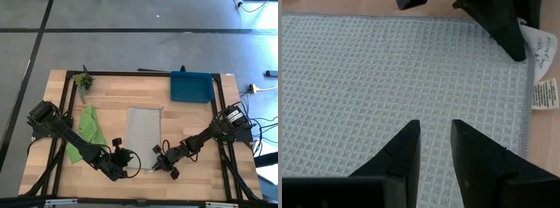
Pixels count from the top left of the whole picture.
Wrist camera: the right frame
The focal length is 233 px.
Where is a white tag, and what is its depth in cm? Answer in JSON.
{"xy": [546, 95], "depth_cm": 19.2}
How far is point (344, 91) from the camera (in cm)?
22.9
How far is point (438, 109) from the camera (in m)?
0.202
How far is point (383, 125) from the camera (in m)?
0.204
